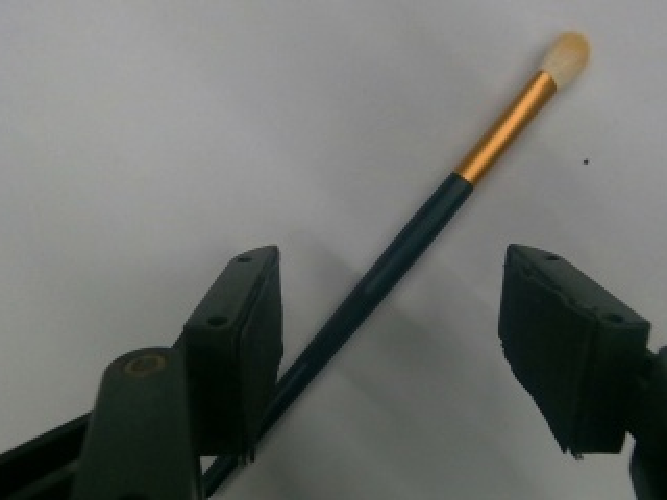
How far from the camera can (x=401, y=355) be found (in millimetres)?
122

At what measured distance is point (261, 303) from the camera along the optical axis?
81mm

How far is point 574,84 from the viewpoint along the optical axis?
120 millimetres

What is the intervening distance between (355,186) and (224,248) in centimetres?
3.9

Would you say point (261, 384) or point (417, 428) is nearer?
point (261, 384)

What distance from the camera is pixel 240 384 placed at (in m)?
0.07

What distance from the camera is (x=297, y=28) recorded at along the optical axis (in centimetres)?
12.0

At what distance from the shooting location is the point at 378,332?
12.2cm

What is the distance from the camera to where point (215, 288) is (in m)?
0.08

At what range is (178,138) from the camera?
0.12 meters

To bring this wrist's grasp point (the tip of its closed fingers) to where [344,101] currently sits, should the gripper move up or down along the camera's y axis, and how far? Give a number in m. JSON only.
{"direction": "up", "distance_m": 0.046}

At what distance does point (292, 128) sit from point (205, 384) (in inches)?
2.93

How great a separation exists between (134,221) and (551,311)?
0.336 feet

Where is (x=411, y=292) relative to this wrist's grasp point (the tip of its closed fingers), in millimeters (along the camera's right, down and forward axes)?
(8, 5, 10)

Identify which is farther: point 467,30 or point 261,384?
point 467,30

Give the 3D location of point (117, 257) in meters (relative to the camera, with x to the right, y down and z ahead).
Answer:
(-0.057, 0.002, 0.122)

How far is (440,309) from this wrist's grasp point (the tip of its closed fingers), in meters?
0.02

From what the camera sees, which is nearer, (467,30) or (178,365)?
(178,365)

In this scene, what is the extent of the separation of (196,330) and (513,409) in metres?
0.09

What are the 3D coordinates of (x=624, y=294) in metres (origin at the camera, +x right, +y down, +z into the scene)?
(0.080, 0.012, 0.121)

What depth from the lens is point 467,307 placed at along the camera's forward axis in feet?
0.40

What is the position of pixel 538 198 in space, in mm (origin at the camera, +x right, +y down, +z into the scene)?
(56, -14, 121)

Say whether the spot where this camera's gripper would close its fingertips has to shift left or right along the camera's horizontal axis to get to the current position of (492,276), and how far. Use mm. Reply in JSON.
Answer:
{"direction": "right", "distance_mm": 30}

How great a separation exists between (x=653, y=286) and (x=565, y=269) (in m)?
0.06

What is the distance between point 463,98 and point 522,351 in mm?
69
